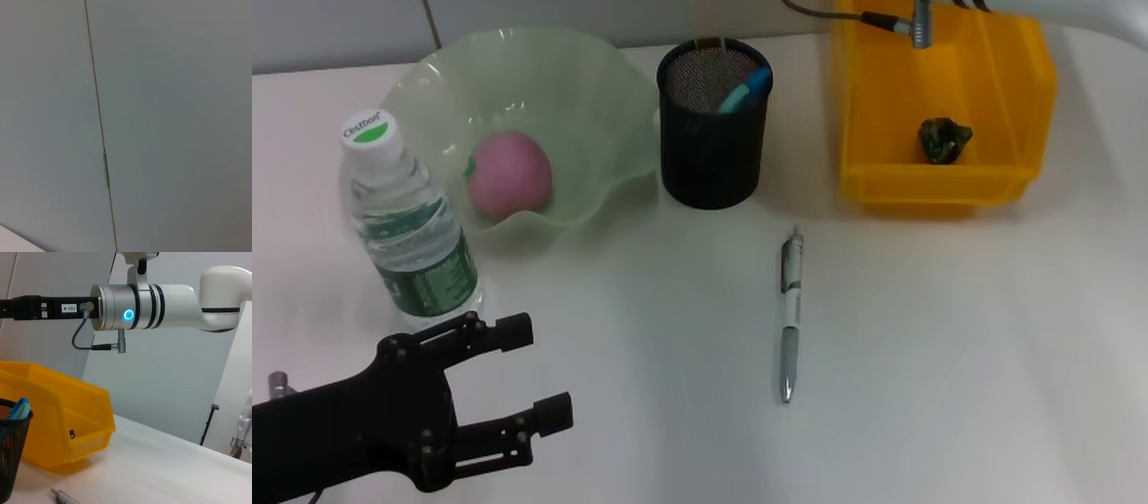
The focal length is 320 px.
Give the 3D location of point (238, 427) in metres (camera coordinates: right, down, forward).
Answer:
(0.789, 0.345, 2.292)

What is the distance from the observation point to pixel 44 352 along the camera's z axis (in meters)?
0.722

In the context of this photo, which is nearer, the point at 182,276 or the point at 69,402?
the point at 69,402

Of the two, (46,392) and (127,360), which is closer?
(46,392)

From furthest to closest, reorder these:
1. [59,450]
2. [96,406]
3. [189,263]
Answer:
1. [189,263]
2. [96,406]
3. [59,450]

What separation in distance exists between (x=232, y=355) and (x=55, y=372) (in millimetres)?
2098

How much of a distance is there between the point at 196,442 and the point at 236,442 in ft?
4.823

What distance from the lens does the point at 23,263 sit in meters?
0.575

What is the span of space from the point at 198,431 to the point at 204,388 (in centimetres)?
13.1

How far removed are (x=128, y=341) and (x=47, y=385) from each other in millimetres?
391

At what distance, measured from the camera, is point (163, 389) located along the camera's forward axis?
960 millimetres

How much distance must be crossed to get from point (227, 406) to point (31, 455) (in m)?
2.219

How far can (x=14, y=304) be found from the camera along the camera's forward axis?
41.0 cm

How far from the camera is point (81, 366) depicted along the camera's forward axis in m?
0.935

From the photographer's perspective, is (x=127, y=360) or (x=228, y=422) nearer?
(x=127, y=360)

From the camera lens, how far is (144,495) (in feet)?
1.584

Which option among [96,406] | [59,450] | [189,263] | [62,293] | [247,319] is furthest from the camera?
[247,319]

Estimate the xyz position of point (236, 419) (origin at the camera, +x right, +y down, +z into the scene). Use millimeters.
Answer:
(835, 318, 2481)

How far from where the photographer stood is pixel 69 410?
1.934ft

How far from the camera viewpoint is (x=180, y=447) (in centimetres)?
77.7

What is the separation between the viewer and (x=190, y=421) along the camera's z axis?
38.08 inches

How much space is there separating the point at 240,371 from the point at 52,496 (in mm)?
2270

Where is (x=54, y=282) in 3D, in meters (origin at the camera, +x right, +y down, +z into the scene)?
(-0.151, -0.203, 0.681)
